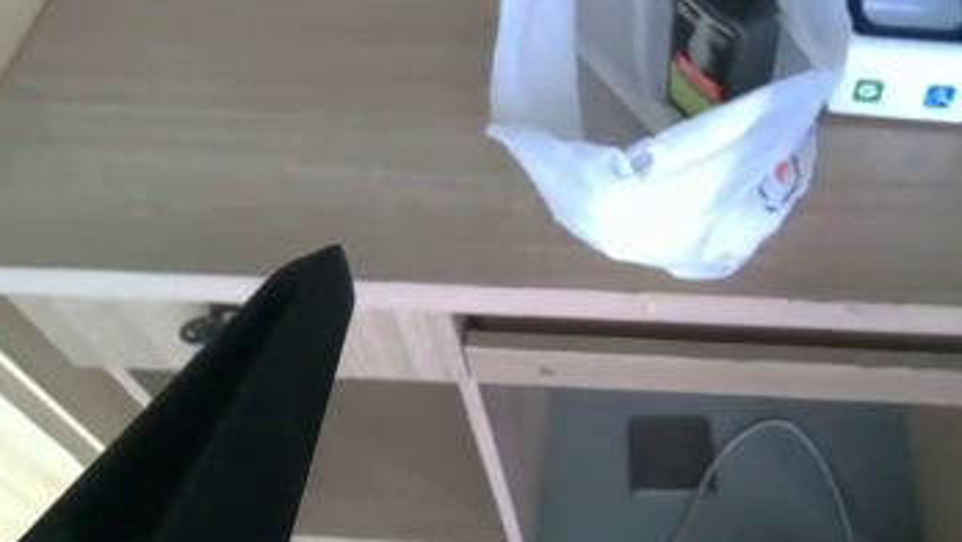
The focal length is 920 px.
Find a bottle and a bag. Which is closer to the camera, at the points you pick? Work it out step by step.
Bottle: pixel (725, 6), depth: about 50.4 cm
Bag: pixel (670, 192), depth: about 44.0 cm
Compare the depths: 44.0 < 50.4
Answer: bag
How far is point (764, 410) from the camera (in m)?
1.256
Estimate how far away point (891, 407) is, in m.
1.249
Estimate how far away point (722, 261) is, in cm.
50.0
